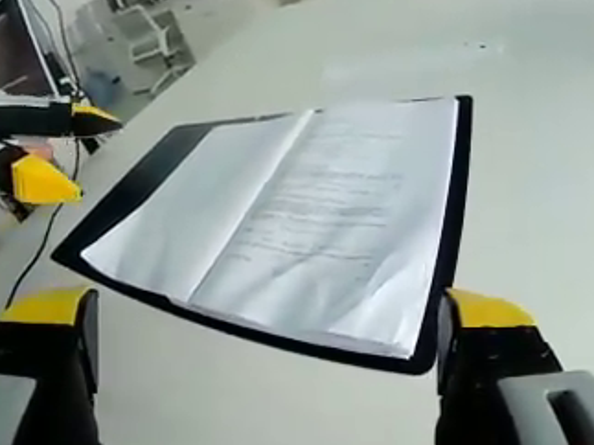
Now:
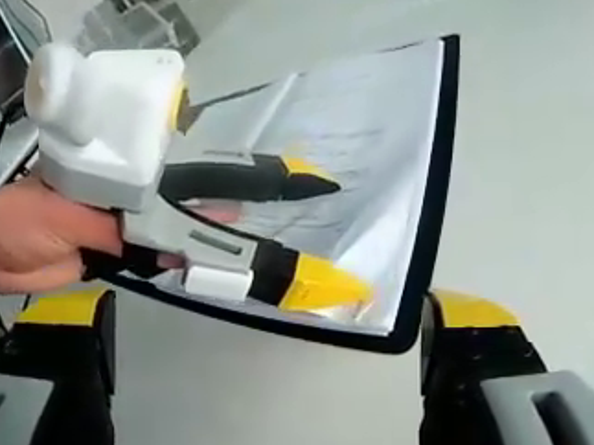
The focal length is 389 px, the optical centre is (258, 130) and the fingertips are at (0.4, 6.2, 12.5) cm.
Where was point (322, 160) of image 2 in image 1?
[343, 197]
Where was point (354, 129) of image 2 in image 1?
[373, 172]
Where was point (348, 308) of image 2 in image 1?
[369, 332]
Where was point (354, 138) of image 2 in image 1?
[374, 180]
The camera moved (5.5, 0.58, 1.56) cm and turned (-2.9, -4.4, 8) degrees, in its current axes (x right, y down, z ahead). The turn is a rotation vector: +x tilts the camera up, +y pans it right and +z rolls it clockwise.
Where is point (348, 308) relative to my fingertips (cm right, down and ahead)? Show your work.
In image 1: (369, 332)
Lens distortion: too large to triangulate
Estimated depth ≈ 19.3 cm
Right of the camera ≈ 4.9 cm
Down from the camera ≈ 9.7 cm
From the fingertips = (right, down, depth) - fingertips = (4.9, 9.7, 19.3) - (0.4, 6.2, 12.5) = (4.5, 3.5, 6.8) cm
Between the fingers? no
